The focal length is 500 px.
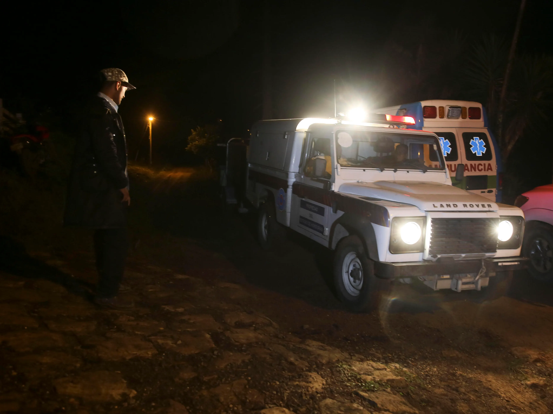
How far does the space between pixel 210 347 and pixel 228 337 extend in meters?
0.28

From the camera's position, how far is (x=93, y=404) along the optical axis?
299cm

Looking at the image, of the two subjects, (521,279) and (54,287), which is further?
(521,279)

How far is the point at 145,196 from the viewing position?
14460 mm

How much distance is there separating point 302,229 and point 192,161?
128 ft

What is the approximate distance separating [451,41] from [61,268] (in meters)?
13.9

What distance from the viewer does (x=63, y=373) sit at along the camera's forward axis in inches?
128

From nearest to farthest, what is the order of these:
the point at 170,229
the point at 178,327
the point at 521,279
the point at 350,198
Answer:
the point at 178,327, the point at 350,198, the point at 521,279, the point at 170,229

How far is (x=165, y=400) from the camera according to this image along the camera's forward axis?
3144 millimetres

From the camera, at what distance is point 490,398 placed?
3.55 m

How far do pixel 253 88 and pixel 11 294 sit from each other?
1877 cm

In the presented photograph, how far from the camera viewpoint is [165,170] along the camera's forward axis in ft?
102

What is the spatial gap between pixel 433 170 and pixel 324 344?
324 cm

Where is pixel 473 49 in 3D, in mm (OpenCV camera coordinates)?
(5586, -4468, 13945)

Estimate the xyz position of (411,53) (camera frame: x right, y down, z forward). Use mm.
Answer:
(5017, -5724, 18345)

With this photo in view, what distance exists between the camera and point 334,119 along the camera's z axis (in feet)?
23.5

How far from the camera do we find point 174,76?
1230 inches

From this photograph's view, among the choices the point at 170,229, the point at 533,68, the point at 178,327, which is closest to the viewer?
the point at 178,327

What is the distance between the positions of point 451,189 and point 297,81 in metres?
17.2

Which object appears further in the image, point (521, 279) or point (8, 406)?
point (521, 279)

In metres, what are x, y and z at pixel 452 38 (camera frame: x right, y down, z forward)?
(5.47, -5.27, 15.35)

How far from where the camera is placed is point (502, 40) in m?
13.4

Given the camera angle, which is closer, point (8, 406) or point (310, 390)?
point (8, 406)
